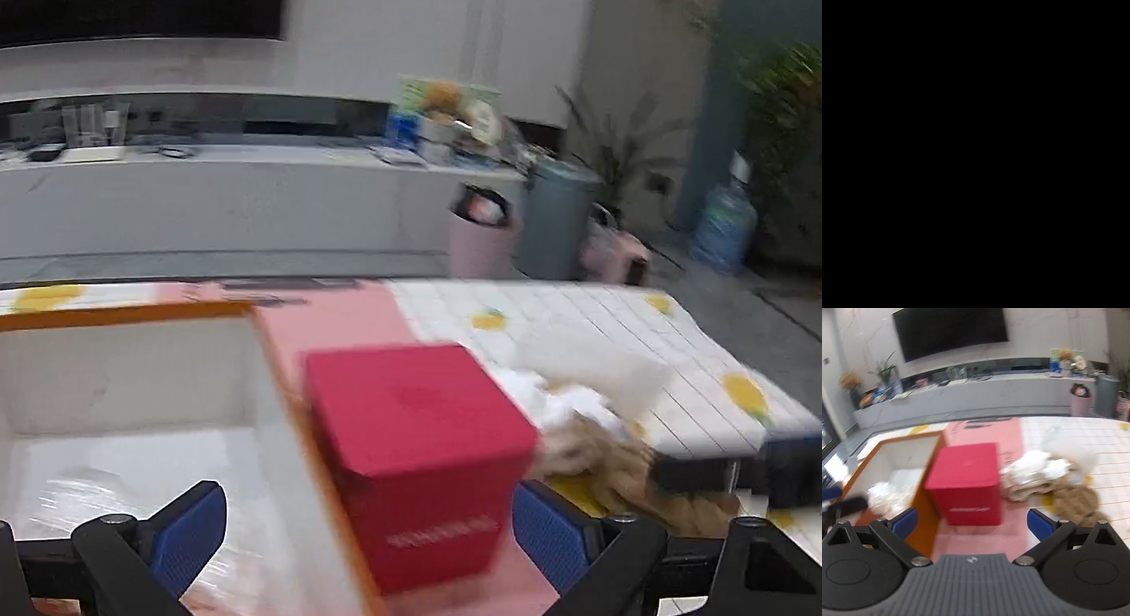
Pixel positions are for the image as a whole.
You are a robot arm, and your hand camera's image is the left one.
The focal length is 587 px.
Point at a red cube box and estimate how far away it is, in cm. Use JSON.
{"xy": [421, 455], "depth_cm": 28.8}
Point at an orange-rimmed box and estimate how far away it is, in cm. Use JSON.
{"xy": [271, 380], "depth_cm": 34.4}
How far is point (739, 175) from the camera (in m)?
2.22
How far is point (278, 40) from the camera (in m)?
1.62
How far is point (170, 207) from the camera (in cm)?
165.9
